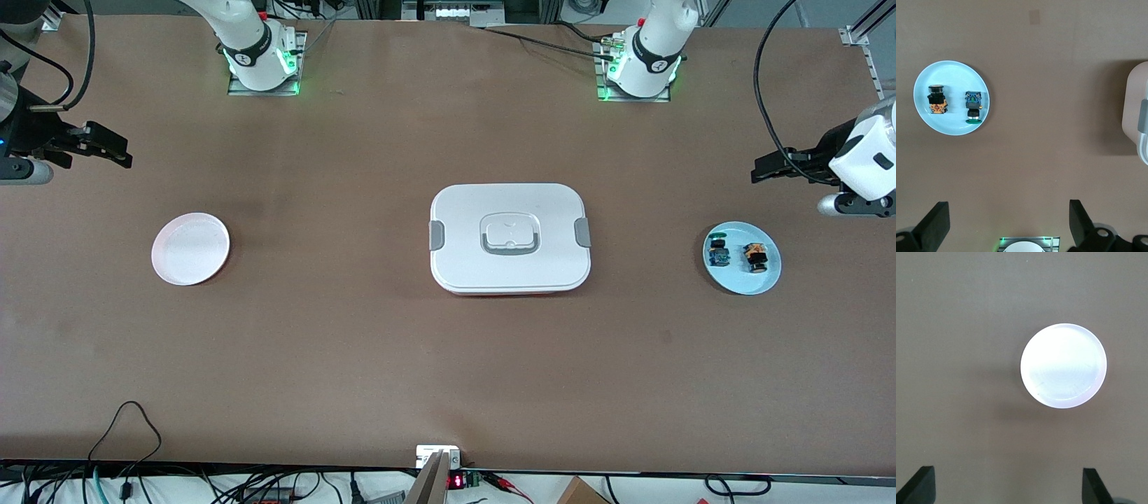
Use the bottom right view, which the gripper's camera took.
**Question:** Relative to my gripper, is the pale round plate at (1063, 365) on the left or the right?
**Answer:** right

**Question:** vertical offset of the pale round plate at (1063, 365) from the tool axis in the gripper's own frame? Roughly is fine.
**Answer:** up: 0.05m

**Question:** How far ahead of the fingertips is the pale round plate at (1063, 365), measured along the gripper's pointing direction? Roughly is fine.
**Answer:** 0.40m

